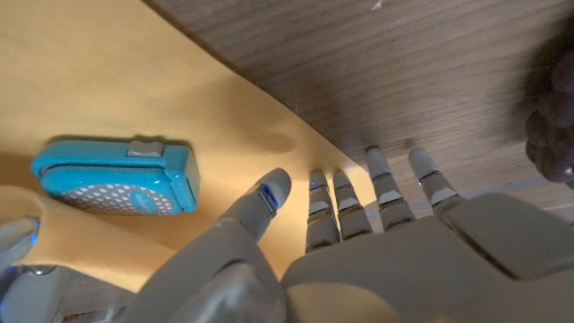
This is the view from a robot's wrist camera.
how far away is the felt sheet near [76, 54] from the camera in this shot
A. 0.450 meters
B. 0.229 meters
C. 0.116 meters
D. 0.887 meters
C. 0.116 meters
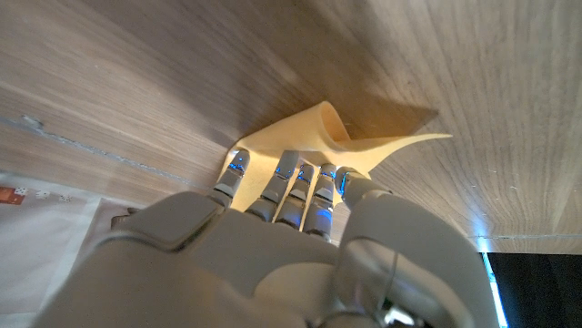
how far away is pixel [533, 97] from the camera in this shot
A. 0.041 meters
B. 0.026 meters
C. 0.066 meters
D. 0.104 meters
D. 0.104 meters
